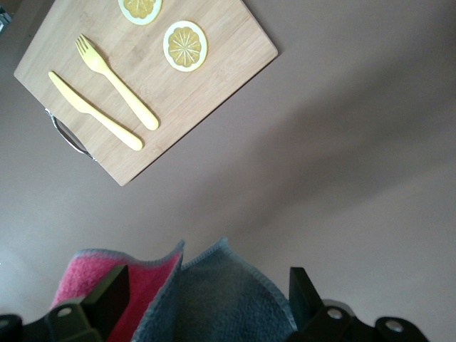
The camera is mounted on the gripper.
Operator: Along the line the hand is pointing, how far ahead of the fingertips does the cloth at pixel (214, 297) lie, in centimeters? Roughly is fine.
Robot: 2 centimeters
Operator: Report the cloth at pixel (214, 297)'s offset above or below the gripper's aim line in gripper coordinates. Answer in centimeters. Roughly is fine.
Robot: down: 3 centimeters
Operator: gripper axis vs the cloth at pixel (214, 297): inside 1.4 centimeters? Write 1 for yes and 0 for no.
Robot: 0
